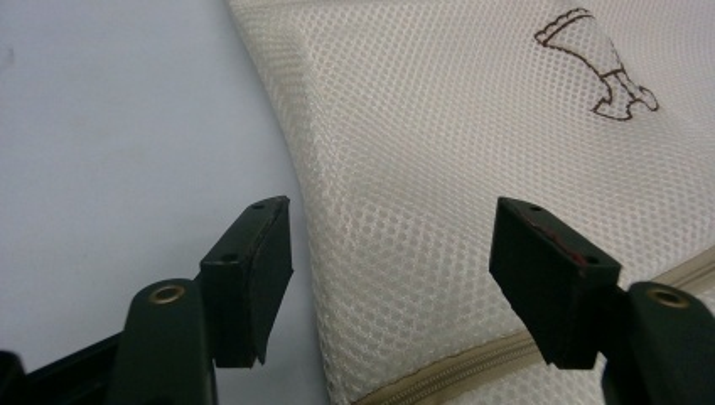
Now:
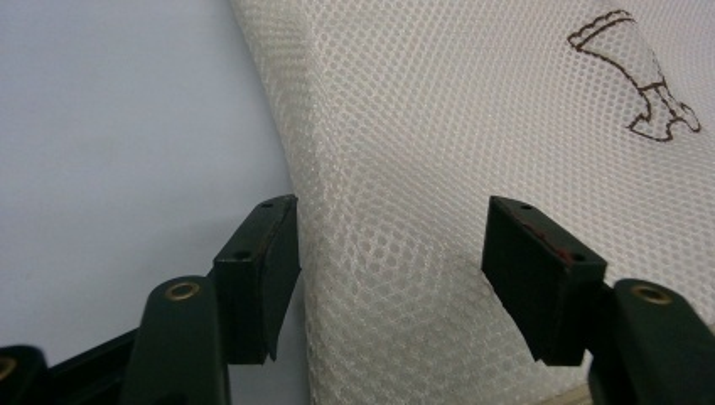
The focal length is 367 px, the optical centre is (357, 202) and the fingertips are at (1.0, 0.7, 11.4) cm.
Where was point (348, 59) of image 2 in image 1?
[338, 65]
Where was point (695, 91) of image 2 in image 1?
[656, 76]
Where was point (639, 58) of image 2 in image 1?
[599, 49]
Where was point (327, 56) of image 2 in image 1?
[320, 63]
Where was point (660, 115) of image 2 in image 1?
[620, 98]
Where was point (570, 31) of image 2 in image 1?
[536, 29]
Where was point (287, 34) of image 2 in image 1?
[285, 47]
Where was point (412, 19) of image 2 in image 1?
[391, 28]
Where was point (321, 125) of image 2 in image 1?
[317, 119]
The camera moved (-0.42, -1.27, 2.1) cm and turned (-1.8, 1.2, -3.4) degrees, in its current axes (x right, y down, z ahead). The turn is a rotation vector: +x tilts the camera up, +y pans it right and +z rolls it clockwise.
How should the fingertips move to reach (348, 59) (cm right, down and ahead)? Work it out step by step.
Same point in image 1: (338, 65)
Lens distortion: small
Corrected for the turn = (338, 65) rotated by (1.8, -1.2, 3.4) degrees = (339, 50)
Parallax in x = 339 − 348 = -9 px, too small to triangulate
Depth by eye ≈ 15.7 cm
Right of the camera = (x − centre x) × depth / focal length = (348 − 357) × 15.7 / 367 = -0.4 cm
Down from the camera = (y − centre y) × depth / focal length = (59 − 202) × 15.7 / 367 = -6.1 cm
From the fingertips = (right, down, depth) − fingertips = (-0.4, -6.1, 15.7) − (1.0, 0.7, 11.4) = (-1.4, -6.8, 4.3) cm
Between the fingers? no
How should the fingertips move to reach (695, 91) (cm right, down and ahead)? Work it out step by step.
Same point in image 1: (656, 76)
Lens distortion: small
Corrected for the turn = (656, 76) rotated by (1.8, -1.2, 3.4) degrees = (654, 83)
Parallax in x = 654 − 695 = -41 px
Pixels from centre = 654 − 357 = 297 px
Depth = (focal length × move right − pixels from centre × move ahead) / parallax = (367 × (-0.42) − 297 × 2.1) / (-41) = (-154.14 − 623.7) / (-41) = -777.84 / (-41) = 19.0 cm
Right of the camera ≈ 17.7 cm
Down from the camera ≈ -5.8 cm
From the fingertips = (right, down, depth) − fingertips = (17.7, -5.8, 19.0) − (1.0, 0.7, 11.4) = (16.7, -6.5, 7.6) cm
Between the fingers? no
